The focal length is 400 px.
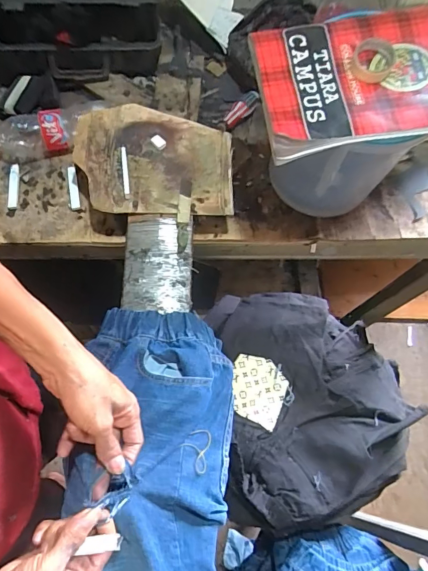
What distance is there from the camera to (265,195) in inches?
27.55

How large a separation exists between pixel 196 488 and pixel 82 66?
698 millimetres

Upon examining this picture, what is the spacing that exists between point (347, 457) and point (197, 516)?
0.459 metres

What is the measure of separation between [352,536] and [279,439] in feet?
1.224

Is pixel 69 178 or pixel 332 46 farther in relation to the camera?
pixel 69 178

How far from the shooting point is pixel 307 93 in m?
0.509

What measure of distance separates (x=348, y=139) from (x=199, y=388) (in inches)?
13.15

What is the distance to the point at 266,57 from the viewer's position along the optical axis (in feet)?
1.749

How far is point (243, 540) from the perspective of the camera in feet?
3.751

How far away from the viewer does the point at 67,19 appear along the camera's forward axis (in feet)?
2.099

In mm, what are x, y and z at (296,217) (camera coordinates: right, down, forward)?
(130, -107, 683)

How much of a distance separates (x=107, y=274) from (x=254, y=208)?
2.615ft

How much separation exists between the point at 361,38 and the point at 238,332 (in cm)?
52.2

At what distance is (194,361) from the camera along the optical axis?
47.2cm

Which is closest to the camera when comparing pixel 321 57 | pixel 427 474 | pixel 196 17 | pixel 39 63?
pixel 321 57

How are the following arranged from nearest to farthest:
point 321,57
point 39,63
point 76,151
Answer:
point 321,57 → point 76,151 → point 39,63

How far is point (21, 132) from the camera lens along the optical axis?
64.6cm

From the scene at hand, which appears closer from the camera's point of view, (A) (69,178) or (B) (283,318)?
(A) (69,178)

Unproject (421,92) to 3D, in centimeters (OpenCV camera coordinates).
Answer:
(24.0, -22.5, 52.7)

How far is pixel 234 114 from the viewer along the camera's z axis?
2.359 feet

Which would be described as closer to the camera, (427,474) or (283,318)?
(283,318)

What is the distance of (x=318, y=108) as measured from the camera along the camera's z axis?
1.642 ft

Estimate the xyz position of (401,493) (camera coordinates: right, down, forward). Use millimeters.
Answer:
(627, 715, 1366)
